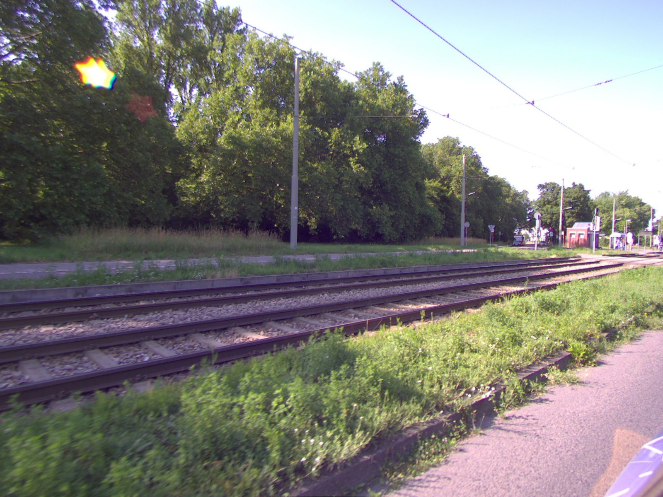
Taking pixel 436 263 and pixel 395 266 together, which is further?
pixel 436 263

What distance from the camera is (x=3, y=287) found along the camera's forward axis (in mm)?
7674

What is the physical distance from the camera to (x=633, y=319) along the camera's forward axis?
7495mm

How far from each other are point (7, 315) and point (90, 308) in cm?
119

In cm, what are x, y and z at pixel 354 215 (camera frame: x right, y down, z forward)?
(228, -319, 4114)

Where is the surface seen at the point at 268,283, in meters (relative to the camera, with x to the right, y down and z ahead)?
(-1.60, 0.87, 10.46)

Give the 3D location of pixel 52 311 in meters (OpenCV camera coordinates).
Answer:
(-4.79, 1.04, 7.04)

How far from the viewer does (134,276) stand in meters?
9.59

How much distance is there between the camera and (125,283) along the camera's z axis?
29.4 feet

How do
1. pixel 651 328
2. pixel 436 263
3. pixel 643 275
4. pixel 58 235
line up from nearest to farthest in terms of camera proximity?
pixel 651 328, pixel 643 275, pixel 436 263, pixel 58 235

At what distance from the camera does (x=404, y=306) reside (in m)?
8.63

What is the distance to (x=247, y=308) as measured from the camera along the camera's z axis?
7.52 metres

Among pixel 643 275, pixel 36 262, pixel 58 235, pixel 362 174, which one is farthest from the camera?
pixel 362 174

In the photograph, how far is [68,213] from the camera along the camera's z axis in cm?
2139

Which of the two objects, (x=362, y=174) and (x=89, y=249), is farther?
(x=362, y=174)

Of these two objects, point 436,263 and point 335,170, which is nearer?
point 436,263

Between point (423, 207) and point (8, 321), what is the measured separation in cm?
5219

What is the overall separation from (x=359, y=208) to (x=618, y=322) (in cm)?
3540

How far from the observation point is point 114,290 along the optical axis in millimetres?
8614

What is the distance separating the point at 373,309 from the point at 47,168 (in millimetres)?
20140

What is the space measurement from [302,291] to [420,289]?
3.49 meters

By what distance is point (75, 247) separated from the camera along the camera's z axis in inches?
606

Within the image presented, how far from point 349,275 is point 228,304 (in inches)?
252
